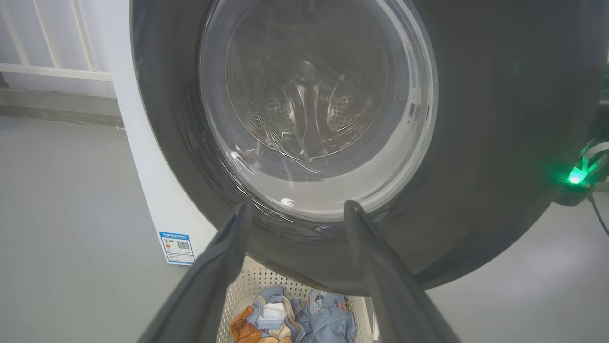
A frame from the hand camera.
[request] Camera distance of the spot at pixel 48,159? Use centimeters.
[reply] The depth is 87.3 centimeters.
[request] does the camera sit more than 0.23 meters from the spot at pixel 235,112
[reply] yes
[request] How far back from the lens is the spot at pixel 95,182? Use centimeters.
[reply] Roughly 80.7 centimeters.
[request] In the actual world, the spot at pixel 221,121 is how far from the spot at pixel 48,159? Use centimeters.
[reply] I get 98.1 centimeters.
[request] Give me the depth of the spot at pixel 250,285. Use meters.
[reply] That's 0.528 meters.
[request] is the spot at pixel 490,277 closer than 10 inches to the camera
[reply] no
